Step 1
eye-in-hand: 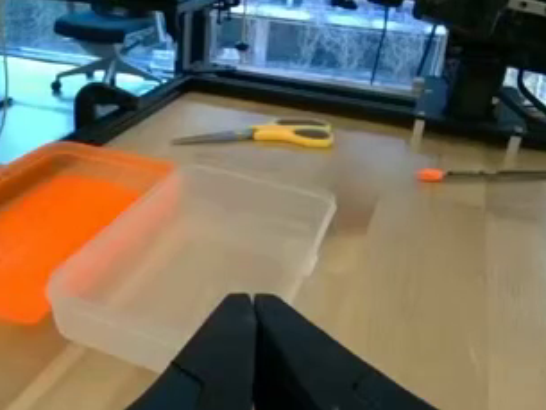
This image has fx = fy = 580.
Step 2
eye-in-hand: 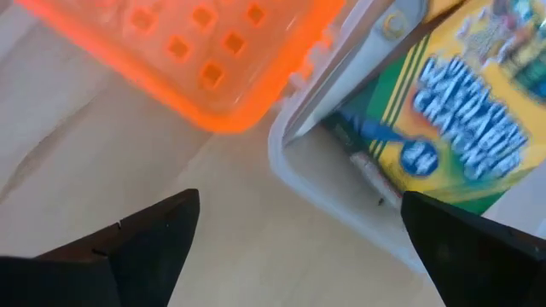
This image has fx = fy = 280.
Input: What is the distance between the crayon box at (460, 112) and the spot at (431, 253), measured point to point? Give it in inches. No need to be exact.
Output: 2 inches.
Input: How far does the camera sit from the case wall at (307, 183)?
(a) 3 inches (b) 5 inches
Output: b
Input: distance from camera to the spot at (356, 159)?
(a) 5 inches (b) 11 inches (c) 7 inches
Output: a
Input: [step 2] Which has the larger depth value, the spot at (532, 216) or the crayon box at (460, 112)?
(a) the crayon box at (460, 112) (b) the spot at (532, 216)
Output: b
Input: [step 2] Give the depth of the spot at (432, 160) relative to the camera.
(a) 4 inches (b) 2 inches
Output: a
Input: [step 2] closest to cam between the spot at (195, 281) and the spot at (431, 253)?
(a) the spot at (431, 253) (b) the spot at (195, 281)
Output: a
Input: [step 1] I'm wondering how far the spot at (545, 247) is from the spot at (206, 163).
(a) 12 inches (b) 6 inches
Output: a
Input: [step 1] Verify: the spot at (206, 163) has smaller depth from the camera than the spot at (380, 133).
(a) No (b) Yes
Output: b
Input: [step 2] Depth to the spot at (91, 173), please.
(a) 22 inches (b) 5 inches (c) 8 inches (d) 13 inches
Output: b
